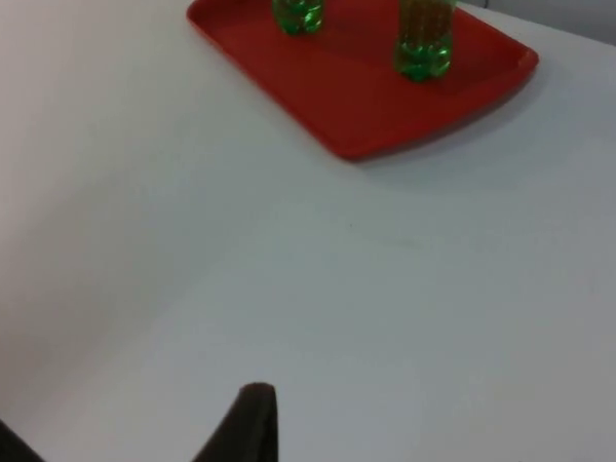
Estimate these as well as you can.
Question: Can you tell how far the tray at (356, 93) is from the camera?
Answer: approx. 658 mm

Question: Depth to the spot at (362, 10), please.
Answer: approx. 770 mm

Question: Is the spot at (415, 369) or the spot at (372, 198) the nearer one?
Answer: the spot at (415, 369)

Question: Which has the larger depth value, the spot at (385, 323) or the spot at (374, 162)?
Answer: the spot at (374, 162)

